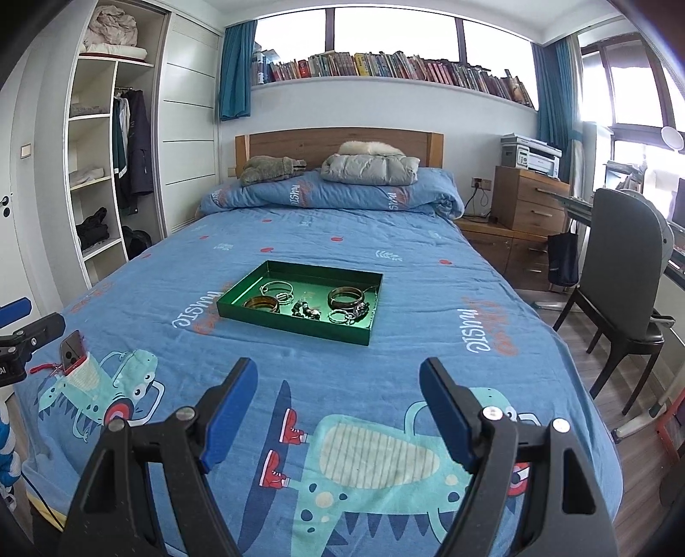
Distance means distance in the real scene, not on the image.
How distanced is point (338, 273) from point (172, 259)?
606 mm

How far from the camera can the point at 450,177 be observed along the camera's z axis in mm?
1512

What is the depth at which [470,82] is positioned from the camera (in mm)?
1333

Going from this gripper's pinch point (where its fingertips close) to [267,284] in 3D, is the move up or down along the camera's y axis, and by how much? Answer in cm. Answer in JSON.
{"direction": "up", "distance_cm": 4.6}

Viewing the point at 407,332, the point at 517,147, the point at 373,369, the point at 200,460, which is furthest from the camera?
the point at 517,147

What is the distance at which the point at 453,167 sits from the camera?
1675 mm

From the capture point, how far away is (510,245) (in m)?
1.490

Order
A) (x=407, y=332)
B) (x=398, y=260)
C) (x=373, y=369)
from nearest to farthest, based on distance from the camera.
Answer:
(x=373, y=369)
(x=407, y=332)
(x=398, y=260)

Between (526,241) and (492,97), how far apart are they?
1145mm

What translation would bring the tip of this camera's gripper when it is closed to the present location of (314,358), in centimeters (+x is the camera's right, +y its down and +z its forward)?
(-4.0, 7.3, 26.8)

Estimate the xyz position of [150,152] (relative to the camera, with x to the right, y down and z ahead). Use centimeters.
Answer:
(-119.1, -85.8, 117.0)

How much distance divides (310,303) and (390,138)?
1.586 m

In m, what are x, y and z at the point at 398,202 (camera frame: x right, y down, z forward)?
(0.327, -0.473, 1.362)

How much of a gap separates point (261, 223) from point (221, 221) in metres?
0.289

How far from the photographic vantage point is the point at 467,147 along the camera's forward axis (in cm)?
158.6

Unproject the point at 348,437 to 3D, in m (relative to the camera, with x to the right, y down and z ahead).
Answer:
(0.012, 0.179, 0.280)

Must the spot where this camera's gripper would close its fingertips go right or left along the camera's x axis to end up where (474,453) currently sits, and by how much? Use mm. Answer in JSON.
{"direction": "right", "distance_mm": 38}

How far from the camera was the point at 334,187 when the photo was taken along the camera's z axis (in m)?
1.391

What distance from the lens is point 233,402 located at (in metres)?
0.084

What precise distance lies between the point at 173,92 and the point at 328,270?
1.751 metres

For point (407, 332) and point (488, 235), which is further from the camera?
point (488, 235)

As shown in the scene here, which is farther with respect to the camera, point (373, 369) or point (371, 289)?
point (371, 289)

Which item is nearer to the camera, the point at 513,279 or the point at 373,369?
the point at 373,369

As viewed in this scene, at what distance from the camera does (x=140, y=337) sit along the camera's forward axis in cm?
41.7

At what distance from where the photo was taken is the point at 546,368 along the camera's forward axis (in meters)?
0.346

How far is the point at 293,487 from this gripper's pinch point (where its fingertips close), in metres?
0.206

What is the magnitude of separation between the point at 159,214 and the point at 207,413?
1.820 m
